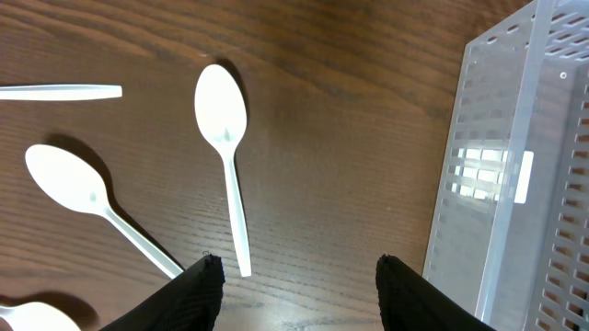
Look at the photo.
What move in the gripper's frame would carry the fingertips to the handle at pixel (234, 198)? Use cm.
5.1cm left, 5.7cm down, 13.5cm forward.
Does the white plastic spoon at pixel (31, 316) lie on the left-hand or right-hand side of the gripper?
Left.
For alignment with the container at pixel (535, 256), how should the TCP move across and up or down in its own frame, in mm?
213mm right, 116mm down.
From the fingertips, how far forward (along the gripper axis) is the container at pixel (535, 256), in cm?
About 13.2cm.
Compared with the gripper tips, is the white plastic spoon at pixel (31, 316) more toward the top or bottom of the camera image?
Bottom.
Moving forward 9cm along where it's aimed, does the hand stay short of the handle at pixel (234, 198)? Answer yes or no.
Yes.
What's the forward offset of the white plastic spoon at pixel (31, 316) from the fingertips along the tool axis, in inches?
About 3.4in.
